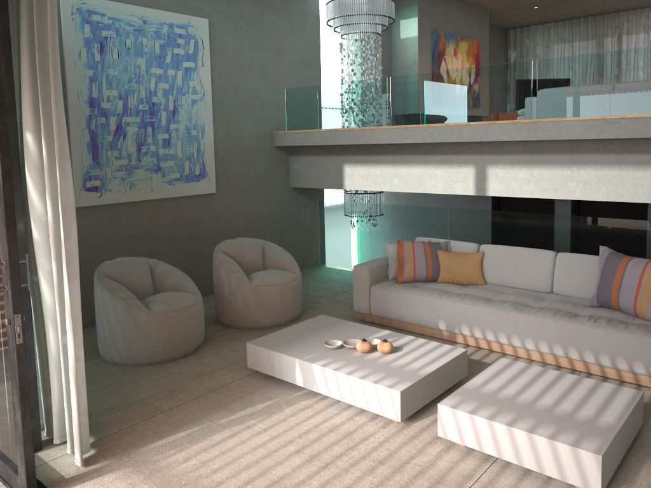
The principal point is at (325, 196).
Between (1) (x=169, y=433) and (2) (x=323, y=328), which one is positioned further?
(2) (x=323, y=328)

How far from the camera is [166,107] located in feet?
20.4

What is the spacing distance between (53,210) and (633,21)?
1176 cm

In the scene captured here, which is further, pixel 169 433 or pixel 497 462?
pixel 169 433

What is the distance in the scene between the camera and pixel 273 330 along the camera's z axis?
546cm

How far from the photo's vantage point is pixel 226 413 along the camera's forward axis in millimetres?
3778

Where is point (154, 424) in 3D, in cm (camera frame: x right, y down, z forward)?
(-111, 148, 366)

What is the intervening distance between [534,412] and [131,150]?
4.57 meters

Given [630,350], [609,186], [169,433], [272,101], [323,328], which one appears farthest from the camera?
[272,101]

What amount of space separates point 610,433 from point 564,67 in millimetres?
3410

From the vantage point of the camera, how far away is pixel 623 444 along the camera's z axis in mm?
3053

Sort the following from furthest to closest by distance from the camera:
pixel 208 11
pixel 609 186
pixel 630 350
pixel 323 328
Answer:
pixel 208 11, pixel 609 186, pixel 323 328, pixel 630 350

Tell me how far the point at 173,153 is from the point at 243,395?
3.17m

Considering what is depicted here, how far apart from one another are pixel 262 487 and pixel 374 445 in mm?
735

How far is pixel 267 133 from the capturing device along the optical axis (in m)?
7.42

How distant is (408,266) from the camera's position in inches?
217

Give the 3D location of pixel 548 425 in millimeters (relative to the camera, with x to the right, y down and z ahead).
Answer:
(1203, 1234, 3033)

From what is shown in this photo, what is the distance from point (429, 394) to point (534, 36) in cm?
1084

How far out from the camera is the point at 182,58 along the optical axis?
20.8 ft

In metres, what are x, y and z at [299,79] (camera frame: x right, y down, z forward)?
(-0.36, -1.65, 7.84)

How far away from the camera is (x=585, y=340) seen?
4.20 meters

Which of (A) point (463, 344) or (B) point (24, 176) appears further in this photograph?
(A) point (463, 344)

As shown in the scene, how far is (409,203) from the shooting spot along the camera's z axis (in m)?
8.51
